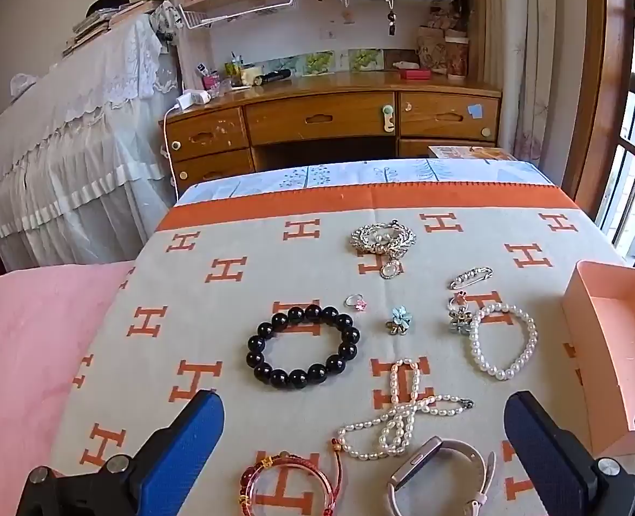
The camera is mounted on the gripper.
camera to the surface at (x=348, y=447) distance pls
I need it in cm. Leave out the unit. 19.5
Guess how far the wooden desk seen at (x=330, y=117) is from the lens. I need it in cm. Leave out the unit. 101.1
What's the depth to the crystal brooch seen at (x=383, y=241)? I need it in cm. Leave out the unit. 37.3
